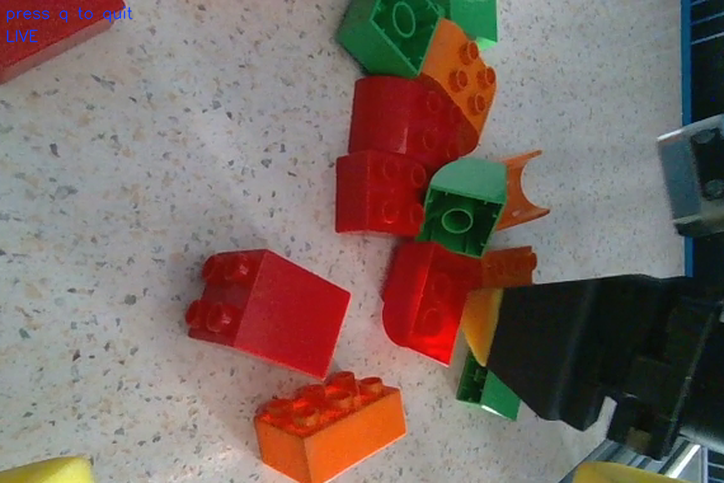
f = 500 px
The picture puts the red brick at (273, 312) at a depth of 6 in.
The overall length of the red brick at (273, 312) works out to 2 in.
